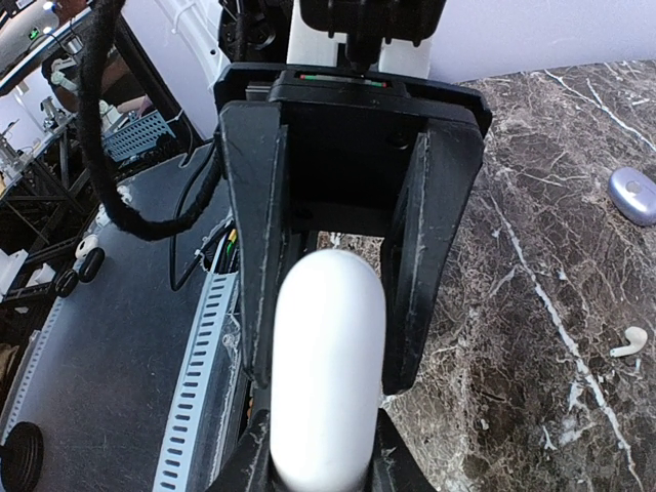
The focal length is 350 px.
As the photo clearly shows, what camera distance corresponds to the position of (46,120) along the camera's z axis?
254.2 cm

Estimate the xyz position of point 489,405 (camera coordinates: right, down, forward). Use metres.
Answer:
(0.114, 0.105, 0.199)

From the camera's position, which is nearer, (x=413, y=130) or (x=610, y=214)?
(x=413, y=130)

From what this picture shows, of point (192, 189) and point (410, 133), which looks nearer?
point (410, 133)

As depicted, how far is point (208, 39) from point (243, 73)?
0.752 ft

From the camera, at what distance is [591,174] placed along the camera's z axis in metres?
0.276

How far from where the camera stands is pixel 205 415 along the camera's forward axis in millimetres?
267

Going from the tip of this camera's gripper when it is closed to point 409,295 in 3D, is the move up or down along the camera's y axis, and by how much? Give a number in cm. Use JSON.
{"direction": "up", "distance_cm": 4.0}

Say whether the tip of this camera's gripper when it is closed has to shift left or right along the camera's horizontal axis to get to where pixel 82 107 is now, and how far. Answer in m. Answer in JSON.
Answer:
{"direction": "left", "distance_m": 0.059}

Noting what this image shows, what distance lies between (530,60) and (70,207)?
3.475 metres

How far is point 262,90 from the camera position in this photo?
11.1 cm

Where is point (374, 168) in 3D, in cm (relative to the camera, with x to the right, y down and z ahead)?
(2.0, -2.7, 11.9)

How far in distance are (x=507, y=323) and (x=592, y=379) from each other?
0.078m

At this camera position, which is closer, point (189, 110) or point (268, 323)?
point (268, 323)

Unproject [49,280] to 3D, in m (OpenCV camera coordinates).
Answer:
(-0.540, 0.067, 0.562)

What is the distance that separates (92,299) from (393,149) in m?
0.509

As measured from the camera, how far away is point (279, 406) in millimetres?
68

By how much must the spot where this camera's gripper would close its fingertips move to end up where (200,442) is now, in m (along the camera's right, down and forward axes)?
(-0.099, 0.111, 0.157)

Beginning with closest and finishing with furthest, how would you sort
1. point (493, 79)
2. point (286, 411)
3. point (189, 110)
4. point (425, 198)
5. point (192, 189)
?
1. point (286, 411)
2. point (425, 198)
3. point (493, 79)
4. point (192, 189)
5. point (189, 110)

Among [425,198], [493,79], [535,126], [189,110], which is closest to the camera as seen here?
[425,198]

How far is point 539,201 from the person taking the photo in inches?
11.18

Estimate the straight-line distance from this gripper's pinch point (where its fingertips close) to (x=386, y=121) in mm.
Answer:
93

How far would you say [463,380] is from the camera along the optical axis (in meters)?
0.218

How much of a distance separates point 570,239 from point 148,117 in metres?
0.775

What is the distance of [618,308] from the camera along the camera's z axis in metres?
0.194

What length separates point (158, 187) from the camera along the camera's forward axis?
603mm
